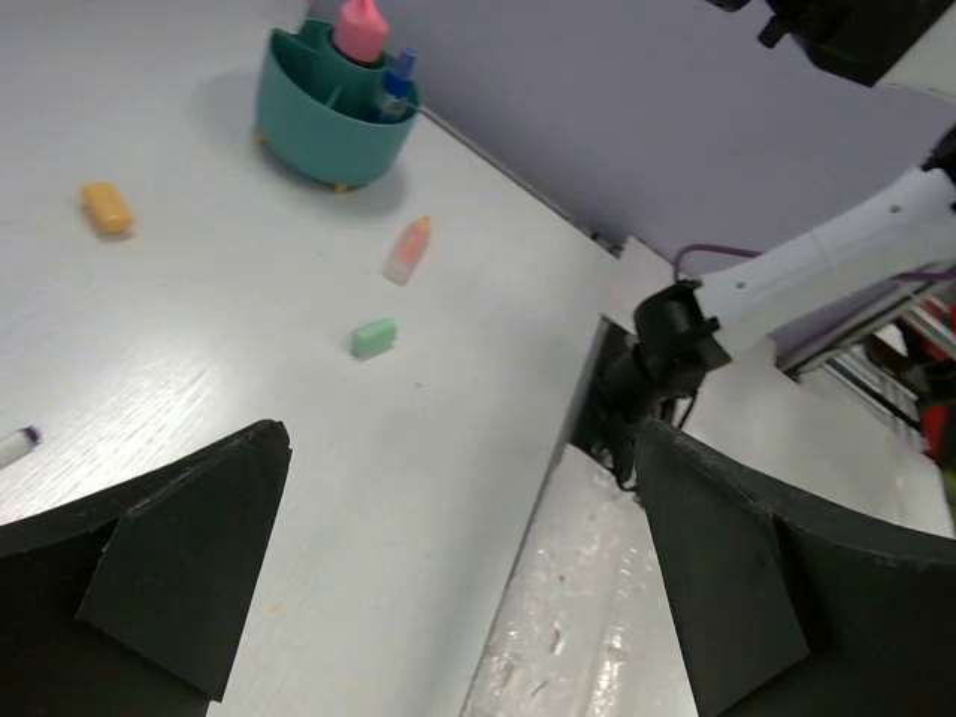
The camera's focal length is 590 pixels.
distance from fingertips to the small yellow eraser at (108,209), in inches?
16.7
